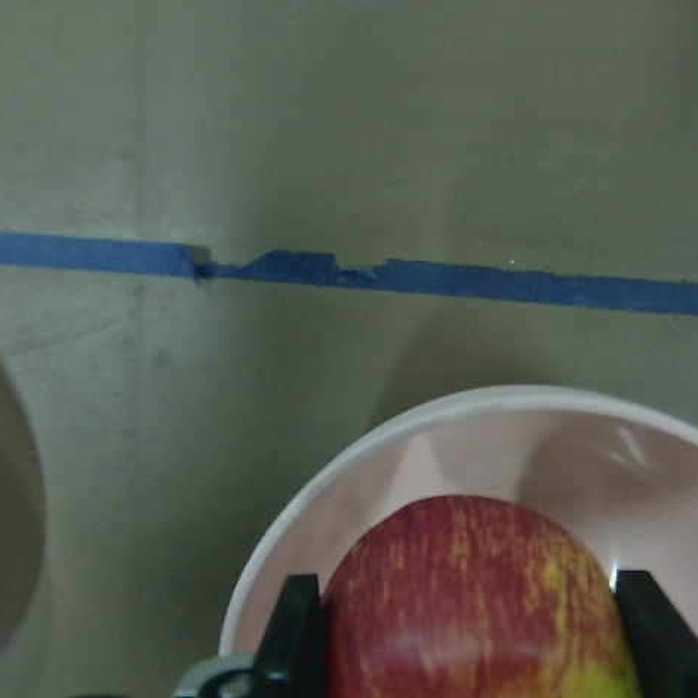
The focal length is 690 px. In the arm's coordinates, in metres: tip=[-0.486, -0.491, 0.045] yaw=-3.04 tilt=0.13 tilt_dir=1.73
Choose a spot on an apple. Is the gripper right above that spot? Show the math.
Apple: at (469, 603)
Going straight down, the gripper lands at: (451, 509)
Error right in the image ≈ -0.001 m
Error up in the image ≈ 0.018 m (as if seen from straight overhead; perspective puts the point's pixel below the landing spot)
Image right, in the arm's axes = (cos(yaw), sin(yaw)) = (cos(-3.04), sin(-3.04)) = (-0.995, -0.101)
Image up, in the arm's axes = (-sin(yaw), cos(yaw)) = (0.101, -0.995)
Move = error right × image right + error up × image up = -0.001 × (-0.995, -0.101) + 0.018 × (0.101, -0.995) = (0.003, -0.018) m
Target = tip + move = (-0.486, -0.491) + (0.003, -0.018) = (-0.483, -0.509) m
Distance to move = √(0.003² + (-0.018)²) = 0.018 m
Lined up (within 0.02 m)? 0.018 < 0.02, so yes
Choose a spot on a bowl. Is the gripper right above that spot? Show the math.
Bowl: at (663, 500)
Going straight down, the gripper lands at: (451, 509)
Error right in the image ≈ 0.065 m
Error up in the image ≈ 0.002 m
Image right, in the arm's axes = (cos(yaw), sin(yaw)) = (cos(-3.04), sin(-3.04)) = (-0.995, -0.101)
Image up, in the arm's axes = (-sin(yaw), cos(yaw)) = (0.101, -0.995)
Move = error right × image right + error up × image up = 0.065 × (-0.995, -0.101) + 0.002 × (0.101, -0.995) = (-0.064, -0.009) m
Target = tip + move = (-0.486, -0.491) + (-0.064, -0.009) = (-0.550, -0.500) m
Distance to move = √((-0.064)² + (-0.009)²) = 0.065 m
Lined up (within 0.02 m)? 0.065 ≥ 0.02, so no
